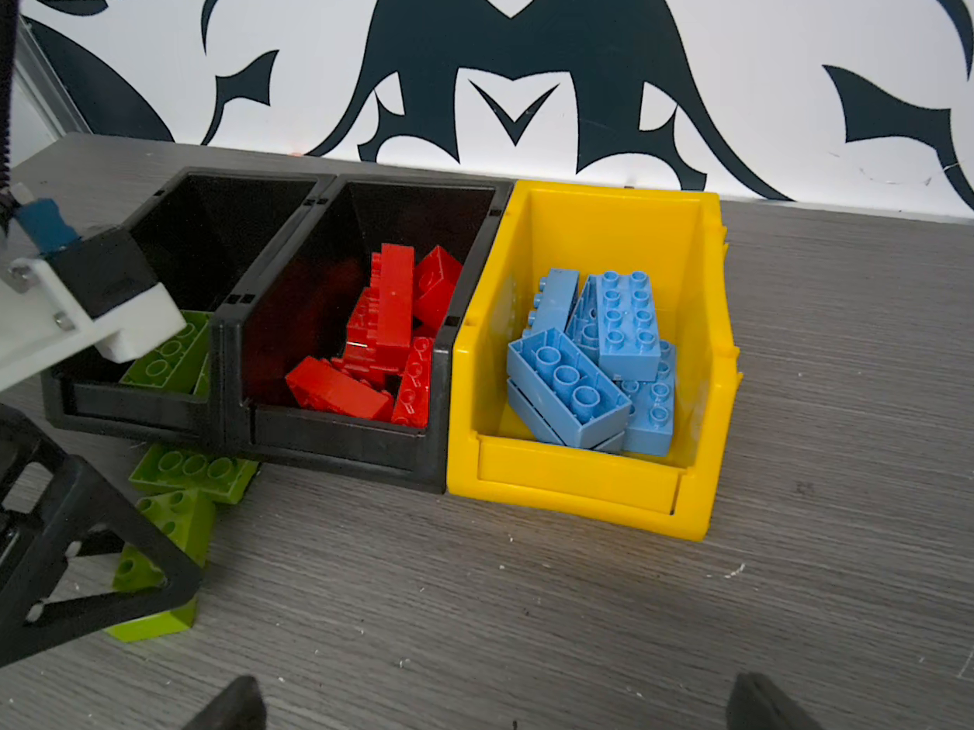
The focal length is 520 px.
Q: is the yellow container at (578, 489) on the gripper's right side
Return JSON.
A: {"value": true}
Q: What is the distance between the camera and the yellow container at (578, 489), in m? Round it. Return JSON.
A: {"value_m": 0.24}
